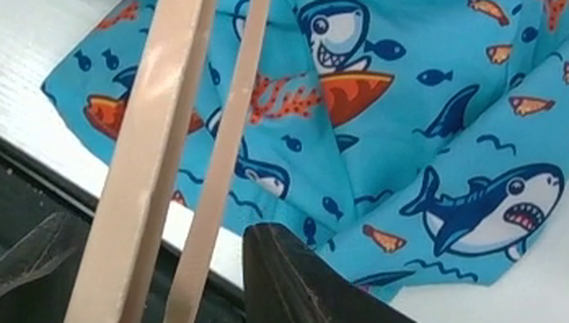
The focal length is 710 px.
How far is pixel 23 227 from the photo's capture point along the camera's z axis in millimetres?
423

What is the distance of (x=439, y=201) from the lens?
354mm

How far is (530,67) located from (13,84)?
11.46 inches

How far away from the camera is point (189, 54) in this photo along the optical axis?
0.334ft

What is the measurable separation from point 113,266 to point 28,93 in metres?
0.36

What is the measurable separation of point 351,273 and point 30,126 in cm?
21.4

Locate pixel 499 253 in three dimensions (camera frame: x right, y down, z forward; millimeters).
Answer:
(107, 47, 380)

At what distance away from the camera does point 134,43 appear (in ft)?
1.28

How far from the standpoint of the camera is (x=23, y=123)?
41.8 centimetres

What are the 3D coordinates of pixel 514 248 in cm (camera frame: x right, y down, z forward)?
(11.5, 4.4, 38.1)

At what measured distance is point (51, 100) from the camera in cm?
40.1

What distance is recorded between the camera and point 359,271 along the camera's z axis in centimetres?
35.2

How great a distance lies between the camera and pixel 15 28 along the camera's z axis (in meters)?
0.41

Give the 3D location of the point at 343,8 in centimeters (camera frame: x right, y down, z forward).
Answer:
(2.7, -7.4, 34.6)

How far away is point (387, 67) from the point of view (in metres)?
0.34

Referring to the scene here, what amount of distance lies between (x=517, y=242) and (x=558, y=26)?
0.11m
